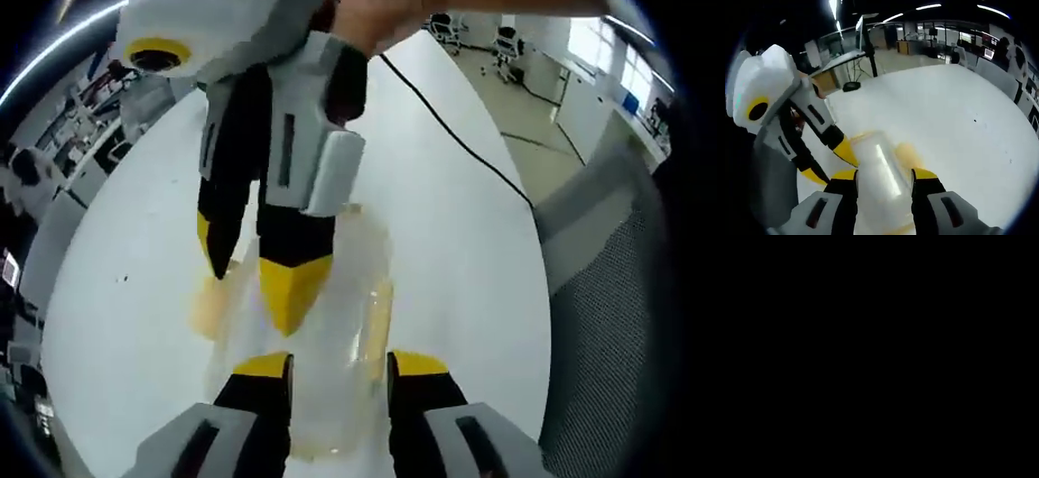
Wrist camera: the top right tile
**Question:** Depth estimate for the spot at pixel [816, 57], please. In millimeters, please.
**Answer:** Along the camera's viewing axis, the spot at pixel [816, 57] is 3406mm out.

**Question:** What's the distance to the lid seen at [879, 171] from the camera position in millimeters?
**Answer:** The lid seen at [879, 171] lies at roughly 204mm from the camera.

**Question:** What depth would a depth sensor at the camera report for the spot at pixel [825, 130] in millimeters?
**Answer:** Along the camera's viewing axis, the spot at pixel [825, 130] is 108mm out.

**Question:** Tell me how far into the scene the spot at pixel [805, 100] sits, measured from the camera. In millimeters, please.
**Answer:** The camera is separated from the spot at pixel [805, 100] by 90mm.

**Question:** How far is the spot at pixel [835, 48] from where the picture was taken in millimeters?
**Answer:** In this image, the depth of the spot at pixel [835, 48] is roughly 3602mm.

**Question:** Identify whichever of the spot at pixel [836, 101] and the spot at pixel [828, 113] lies farther from the camera.
**Answer:** Ranking the spot at pixel [836, 101] and the spot at pixel [828, 113] by depth, the farther comes out as the spot at pixel [836, 101].

**Question:** Let me know the depth of the spot at pixel [822, 59]. In millimeters, please.
**Answer:** Looking through the camera, the spot at pixel [822, 59] is about 3469mm away.

